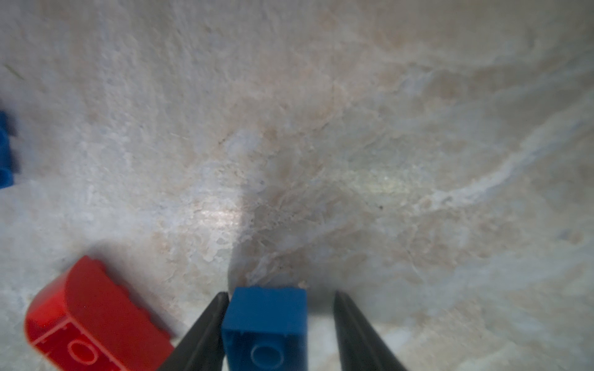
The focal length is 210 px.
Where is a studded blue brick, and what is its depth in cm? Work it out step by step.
Position in the image: (264, 322)
Opposite edges: (221, 328), (306, 328)
Span in pixels = 306 - 221 = 85 px
Physical span ≈ 3.1 cm
Distance from the camera = focal length * physical span / span in pixels = 210 * 3.1 / 85 = 7.7 cm
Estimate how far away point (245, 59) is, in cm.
7.2
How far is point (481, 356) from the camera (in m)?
0.098
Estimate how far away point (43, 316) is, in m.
0.089
